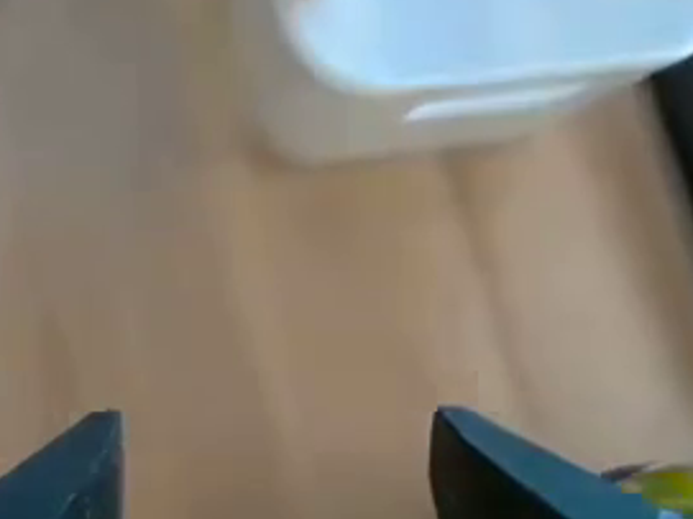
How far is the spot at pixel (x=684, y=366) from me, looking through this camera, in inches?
13.7
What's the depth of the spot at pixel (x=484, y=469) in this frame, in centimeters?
9.1
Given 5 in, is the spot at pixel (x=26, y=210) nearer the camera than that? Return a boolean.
false
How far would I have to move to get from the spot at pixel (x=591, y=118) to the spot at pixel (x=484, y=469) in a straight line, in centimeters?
29.2
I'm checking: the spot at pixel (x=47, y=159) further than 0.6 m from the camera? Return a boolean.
false
